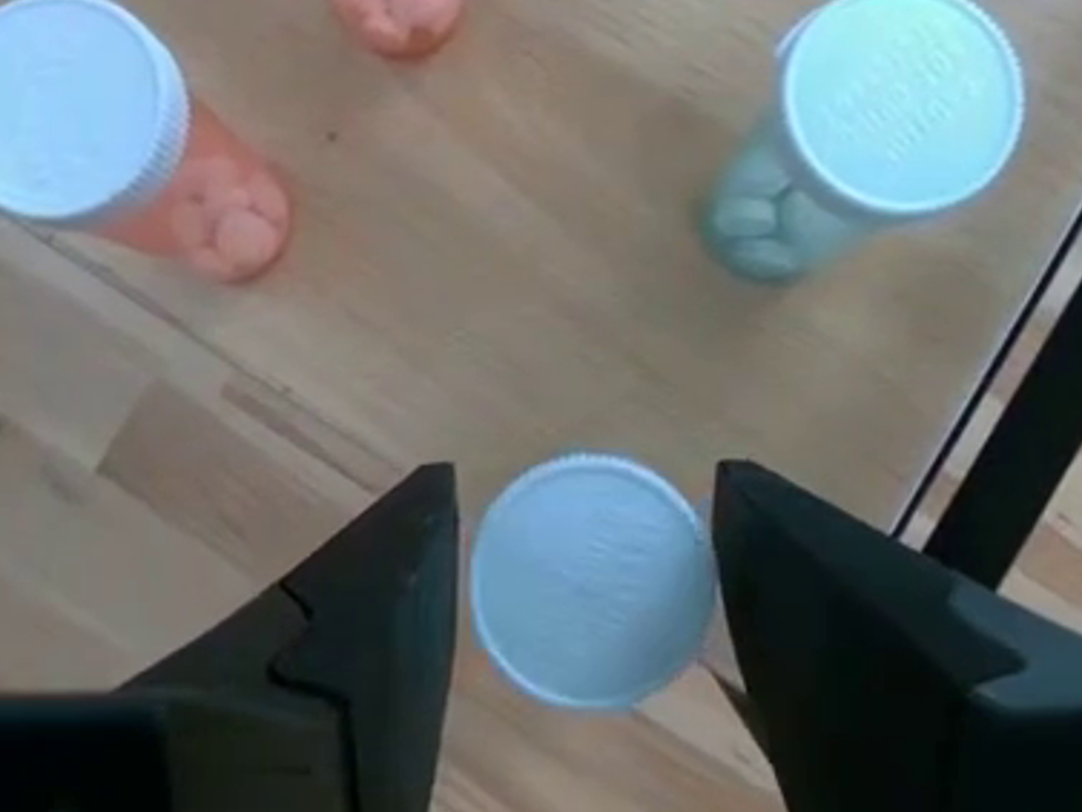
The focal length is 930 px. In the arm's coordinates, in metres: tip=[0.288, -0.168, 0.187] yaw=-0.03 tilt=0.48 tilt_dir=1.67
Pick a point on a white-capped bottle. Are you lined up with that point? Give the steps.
White-capped bottle: pixel (586, 581)
Going straight down, the gripper lands at: (602, 498)
Gap right in the image: about -0.003 m
Gap up in the image: about -0.008 m
Image right, in the arm's axes = (cos(yaw), sin(yaw)) = (cos(-0.03), sin(-0.03)) = (1.000, -0.030)
Image up, in the arm's axes = (-sin(yaw), cos(yaw)) = (0.030, 1.000)
Move = gap right * image right + gap up * image up = -0.003 * (1.000, -0.030) + (-0.008) * (0.030, 1.000) = (-0.003, -0.008) m
Target = tip + move = (0.288, -0.168) + (-0.003, -0.008) = (0.285, -0.176) m
Distance to move = sqrt((-0.003)^2 + (-0.008)^2) = 0.009 m
Lined up (within 0.02 m)? 0.009 < 0.02, so yes
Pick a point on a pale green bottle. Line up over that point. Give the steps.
Pale green bottle: pixel (882, 110)
Going straight down, the gripper lands at: (602, 498)
Gap right in the image: about 0.030 m
Gap up in the image: about 0.042 m
Image right, in the arm's axes = (cos(yaw), sin(yaw)) = (cos(-0.03), sin(-0.03)) = (1.000, -0.030)
Image up, in the arm's axes = (-sin(yaw), cos(yaw)) = (0.030, 1.000)
Move = gap right * image right + gap up * image up = 0.030 * (1.000, -0.030) + 0.042 * (0.030, 1.000) = (0.031, 0.041) m
Target = tip + move = (0.288, -0.168) + (0.031, 0.041) = (0.319, -0.127) m
Distance to move = sqrt(0.031^2 + 0.041^2) = 0.051 m
Lined up to begin with (within 0.02 m)? 0.051 >= 0.02, so no
